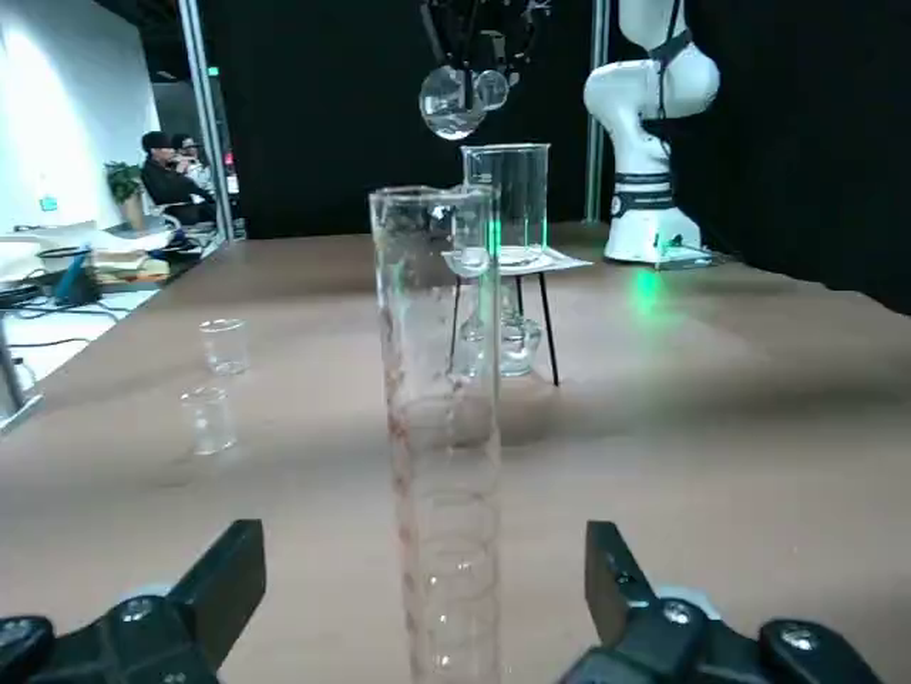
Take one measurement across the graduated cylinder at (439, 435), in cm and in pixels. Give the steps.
Physical span ≈ 2.8 cm
Edges: (389, 439), (500, 432)
Apparent span = √((500 - 389)² + (439 - 432)²) = 111 px
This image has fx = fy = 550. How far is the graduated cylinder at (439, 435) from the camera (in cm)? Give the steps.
Depth = focal length × physical span / apparent span = 550 × 2.8 / 111 = 13.9 cm
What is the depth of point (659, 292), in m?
0.941
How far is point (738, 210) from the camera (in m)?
1.154
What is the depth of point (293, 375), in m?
0.655
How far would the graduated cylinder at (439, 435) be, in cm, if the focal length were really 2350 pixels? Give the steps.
Depth = focal length × physical span / apparent span = 2350 × 2.8 / 111 = 59.3 cm
